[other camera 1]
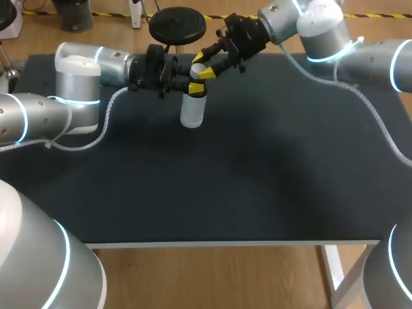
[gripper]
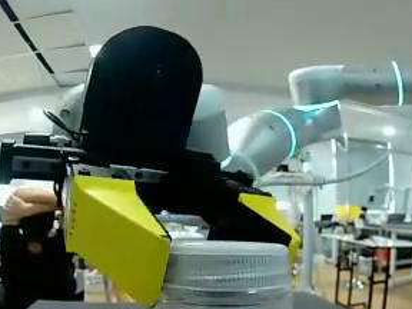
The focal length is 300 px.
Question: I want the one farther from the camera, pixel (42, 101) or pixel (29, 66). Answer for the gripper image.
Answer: Pixel (42, 101), by depth.

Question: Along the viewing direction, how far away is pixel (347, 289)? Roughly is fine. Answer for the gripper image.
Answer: 3.1 metres.

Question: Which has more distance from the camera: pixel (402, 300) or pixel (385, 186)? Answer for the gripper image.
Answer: The more distant is pixel (385, 186).

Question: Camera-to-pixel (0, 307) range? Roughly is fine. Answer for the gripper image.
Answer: Depth: 1.8 metres.

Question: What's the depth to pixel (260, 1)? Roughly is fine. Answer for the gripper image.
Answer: Somewhere near 1.9 metres.

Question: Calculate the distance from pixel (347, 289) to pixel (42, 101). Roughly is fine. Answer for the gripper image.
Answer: I get 4.2 metres.

